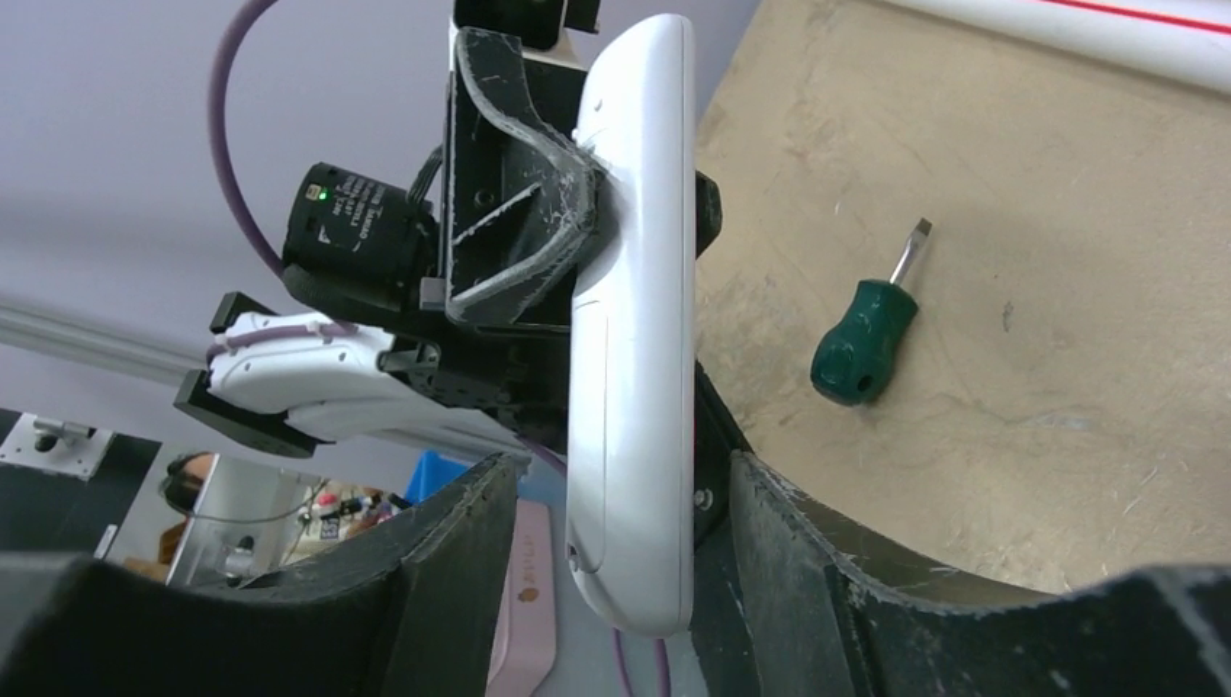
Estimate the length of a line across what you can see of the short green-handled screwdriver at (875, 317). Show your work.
Physical size: about 10.0 cm
Edge pixels: (834, 401), (925, 220)
Size in the image = sqrt((925 - 834)^2 + (401 - 220)^2) = 203 px
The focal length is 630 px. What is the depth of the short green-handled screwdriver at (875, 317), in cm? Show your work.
Depth = focal length * physical size / size in the image = 630 * 10.0 / 203 = 31.0 cm
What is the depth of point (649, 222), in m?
0.134
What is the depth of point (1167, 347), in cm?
20.0
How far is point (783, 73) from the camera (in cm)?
49.3
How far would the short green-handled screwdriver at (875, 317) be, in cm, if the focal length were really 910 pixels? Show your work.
Depth = focal length * physical size / size in the image = 910 * 10.0 / 203 = 44.8 cm
